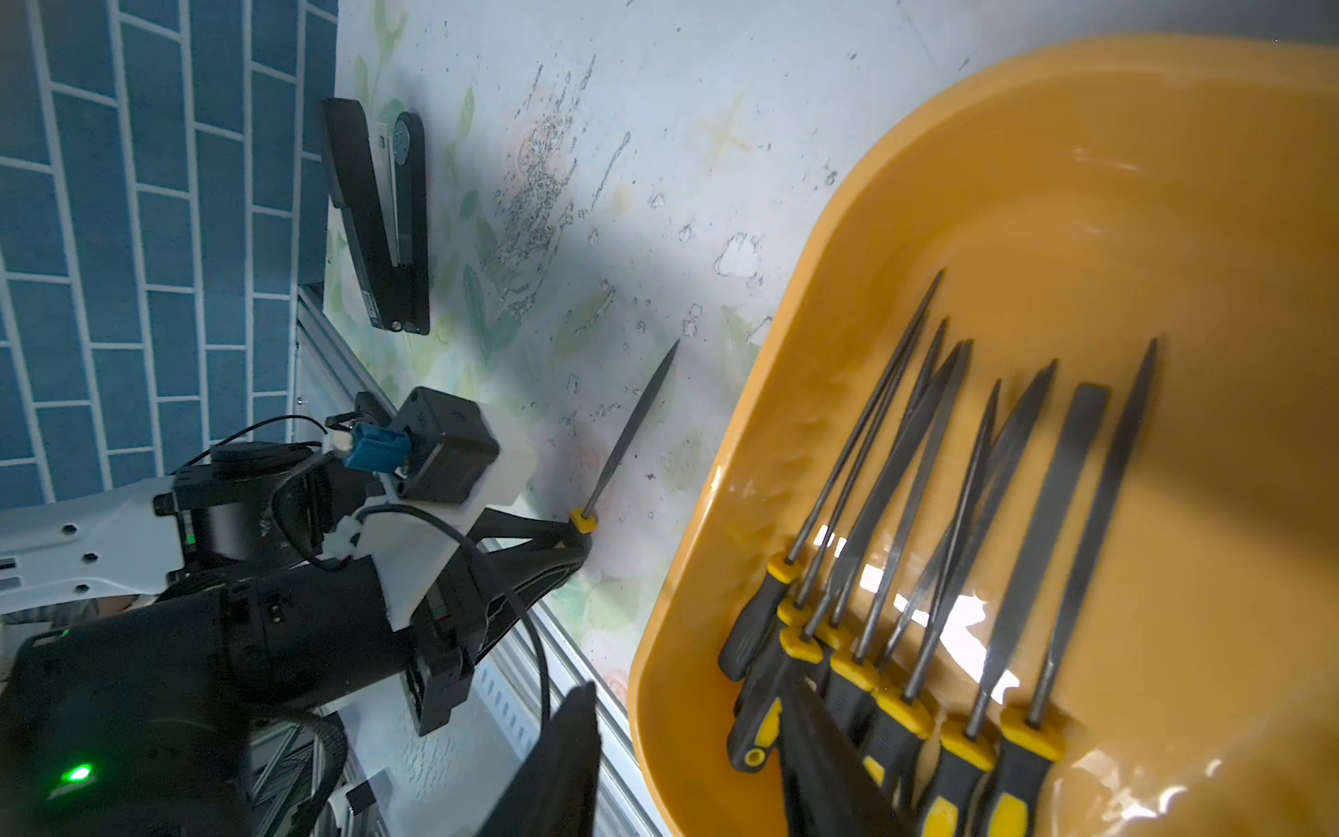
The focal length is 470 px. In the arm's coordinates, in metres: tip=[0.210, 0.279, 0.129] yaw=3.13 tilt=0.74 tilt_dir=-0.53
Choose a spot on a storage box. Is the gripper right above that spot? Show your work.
Storage box: at (725, 506)
Spot straight below the gripper: (856, 547)
Error right in the picture ≈ -0.027 m
Error up in the picture ≈ 0.021 m
Picture right, in the arm's axes = (cos(yaw), sin(yaw)) = (cos(3.13), sin(3.13)) = (-1.000, 0.012)
Picture up, in the arm's axes = (-sin(yaw), cos(yaw)) = (-0.012, -1.000)
Move = error right × picture right + error up × picture up = -0.027 × (-1.000, 0.012) + 0.021 × (-0.012, -1.000) = (0.027, -0.021) m
Goal = tip + move = (0.210, 0.279) + (0.027, -0.021) = (0.237, 0.258) m
Length of the move = √(0.027² + (-0.021)²) = 0.034 m
Lined up (within 0.02 m)? 0.034 ≥ 0.02, so no
